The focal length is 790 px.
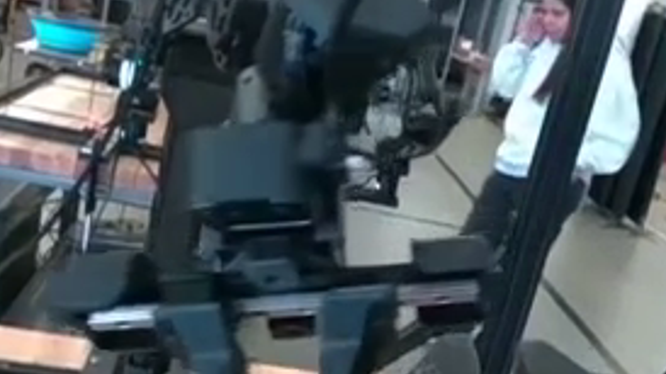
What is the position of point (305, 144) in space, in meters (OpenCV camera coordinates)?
(-0.009, -0.016, 0.301)

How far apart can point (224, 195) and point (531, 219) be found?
0.54m

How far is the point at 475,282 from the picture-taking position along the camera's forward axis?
13.18 inches

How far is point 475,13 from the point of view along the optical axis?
5.06m

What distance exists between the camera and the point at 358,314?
321 millimetres

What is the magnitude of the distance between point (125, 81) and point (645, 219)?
421.3 cm

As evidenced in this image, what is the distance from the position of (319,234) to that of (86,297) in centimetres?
10.0

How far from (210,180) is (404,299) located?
101 mm

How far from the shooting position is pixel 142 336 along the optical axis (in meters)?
0.37

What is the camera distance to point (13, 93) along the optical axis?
2.17 meters

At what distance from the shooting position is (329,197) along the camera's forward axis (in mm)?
324

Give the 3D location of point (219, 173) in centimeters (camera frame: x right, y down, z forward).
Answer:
(-4.1, -0.4, 30.1)

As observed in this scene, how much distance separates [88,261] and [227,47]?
0.14m

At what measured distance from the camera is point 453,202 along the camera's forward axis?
467.4cm

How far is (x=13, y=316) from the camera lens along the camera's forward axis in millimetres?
2319

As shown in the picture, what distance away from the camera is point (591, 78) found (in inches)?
29.30

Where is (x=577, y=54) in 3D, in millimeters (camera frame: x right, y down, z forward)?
(234, -126, 741)
